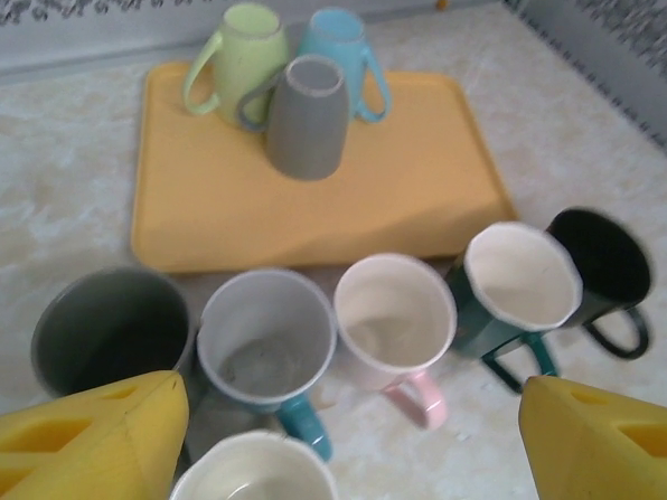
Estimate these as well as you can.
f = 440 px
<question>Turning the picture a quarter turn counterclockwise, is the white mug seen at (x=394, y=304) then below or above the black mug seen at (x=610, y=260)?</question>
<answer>Below.</answer>
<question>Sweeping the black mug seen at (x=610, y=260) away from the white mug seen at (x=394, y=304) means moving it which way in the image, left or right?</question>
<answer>Right.</answer>
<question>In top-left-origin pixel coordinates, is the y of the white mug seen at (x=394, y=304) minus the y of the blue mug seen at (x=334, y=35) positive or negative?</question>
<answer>Positive.</answer>
